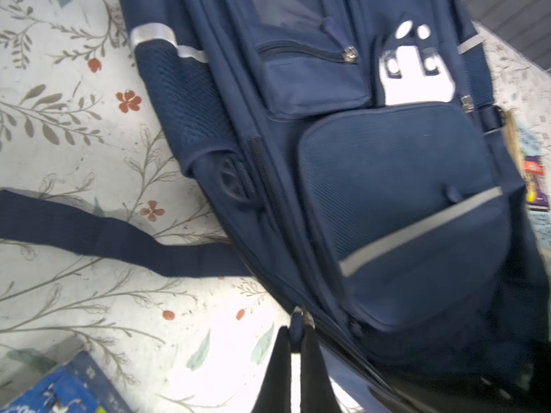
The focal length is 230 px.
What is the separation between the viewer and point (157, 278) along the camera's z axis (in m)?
0.167

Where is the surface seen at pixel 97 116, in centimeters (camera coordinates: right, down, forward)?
(-12.3, -5.9, 17.3)

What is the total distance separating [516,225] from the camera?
0.221m

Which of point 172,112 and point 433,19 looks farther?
point 433,19

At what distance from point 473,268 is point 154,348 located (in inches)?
9.93

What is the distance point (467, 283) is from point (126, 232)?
0.261 m

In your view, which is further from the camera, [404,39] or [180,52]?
[404,39]

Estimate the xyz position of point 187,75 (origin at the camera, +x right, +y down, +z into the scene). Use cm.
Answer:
(-5.3, -7.5, 14.7)

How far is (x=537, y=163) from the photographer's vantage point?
0.357 meters

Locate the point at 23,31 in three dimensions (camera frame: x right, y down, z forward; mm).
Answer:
(-166, -108, 168)

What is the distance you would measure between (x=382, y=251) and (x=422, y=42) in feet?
0.697

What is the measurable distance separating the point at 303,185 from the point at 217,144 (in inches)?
2.28

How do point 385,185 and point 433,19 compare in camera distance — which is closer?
point 385,185

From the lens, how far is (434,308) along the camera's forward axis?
0.542ft

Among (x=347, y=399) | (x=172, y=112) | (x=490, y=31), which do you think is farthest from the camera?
(x=490, y=31)

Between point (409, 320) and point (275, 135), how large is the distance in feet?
0.501

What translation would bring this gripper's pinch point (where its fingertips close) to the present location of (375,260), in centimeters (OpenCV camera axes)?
(6.4, -1.5, 6.5)

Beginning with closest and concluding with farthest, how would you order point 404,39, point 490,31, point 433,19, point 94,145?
point 94,145 < point 404,39 < point 433,19 < point 490,31

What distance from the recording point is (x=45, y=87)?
0.166 m

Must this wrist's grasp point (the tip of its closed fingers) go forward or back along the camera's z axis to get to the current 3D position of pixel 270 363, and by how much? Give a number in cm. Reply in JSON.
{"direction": "back", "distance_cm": 2.1}

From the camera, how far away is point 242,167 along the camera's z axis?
148mm

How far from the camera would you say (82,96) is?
17.2 centimetres

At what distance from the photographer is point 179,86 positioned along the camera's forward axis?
5.60 inches

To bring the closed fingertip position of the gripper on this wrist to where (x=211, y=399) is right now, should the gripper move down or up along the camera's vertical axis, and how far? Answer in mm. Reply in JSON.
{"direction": "down", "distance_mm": 74}

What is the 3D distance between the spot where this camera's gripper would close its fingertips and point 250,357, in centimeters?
10.4

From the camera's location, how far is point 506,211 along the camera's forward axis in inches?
8.53

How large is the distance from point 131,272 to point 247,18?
178 millimetres
